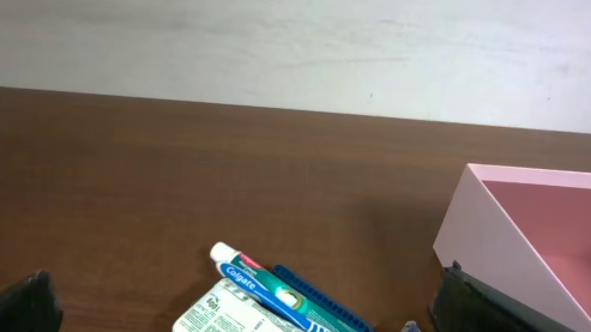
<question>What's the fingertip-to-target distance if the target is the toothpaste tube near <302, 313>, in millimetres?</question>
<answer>197 millimetres</answer>
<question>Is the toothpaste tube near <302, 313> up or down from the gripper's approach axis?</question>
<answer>down</answer>
